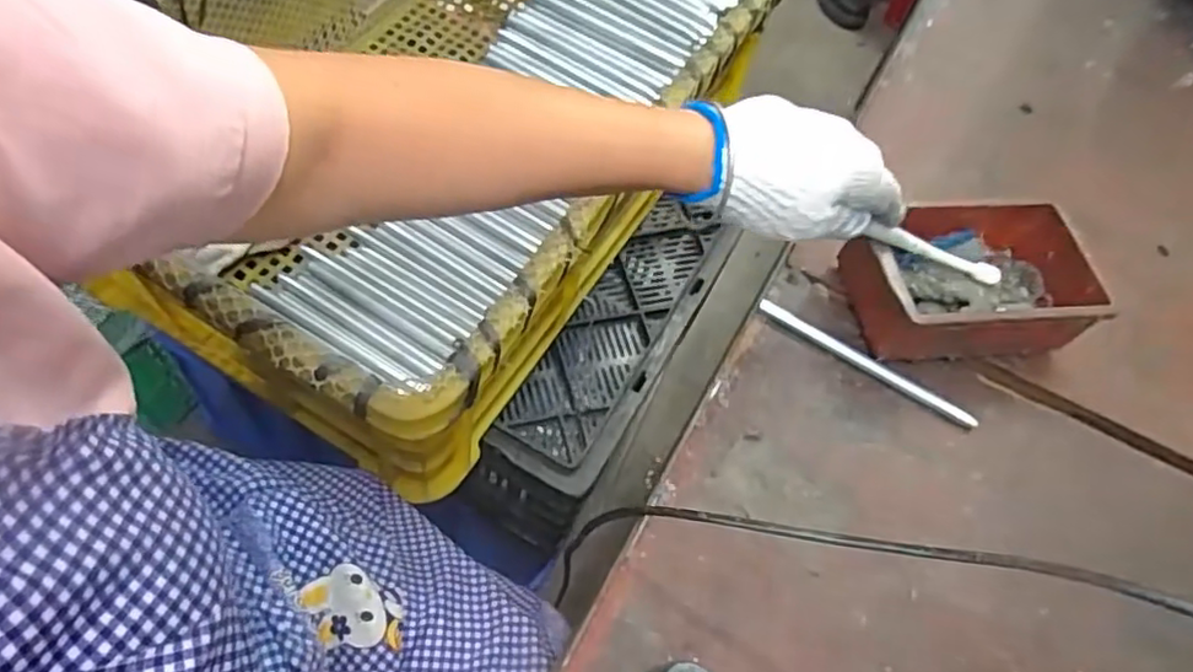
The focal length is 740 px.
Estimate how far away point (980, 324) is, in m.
0.46
